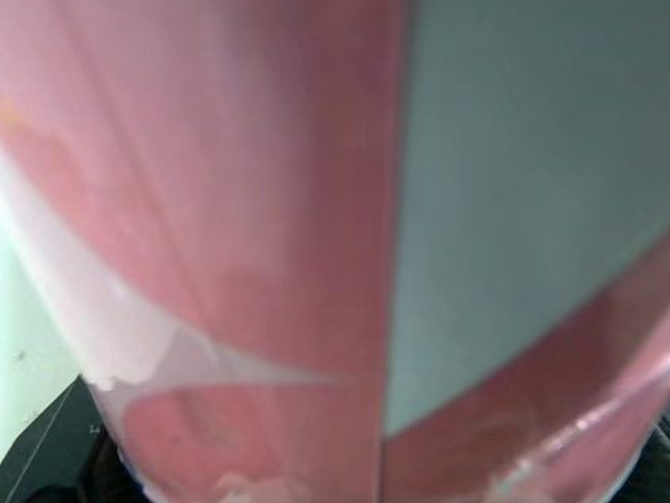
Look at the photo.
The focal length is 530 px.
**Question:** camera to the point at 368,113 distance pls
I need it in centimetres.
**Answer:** It's about 5.0 centimetres away.

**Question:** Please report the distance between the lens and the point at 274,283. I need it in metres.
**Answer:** Somewhere near 0.048 metres.

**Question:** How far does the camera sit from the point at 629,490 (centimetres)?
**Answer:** 6.1 centimetres.

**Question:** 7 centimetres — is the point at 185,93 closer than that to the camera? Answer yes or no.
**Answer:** Yes.

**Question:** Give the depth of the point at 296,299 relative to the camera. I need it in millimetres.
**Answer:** The camera is 48 millimetres from the point at 296,299.

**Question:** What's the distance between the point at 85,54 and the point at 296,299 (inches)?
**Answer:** Around 1.4 inches.

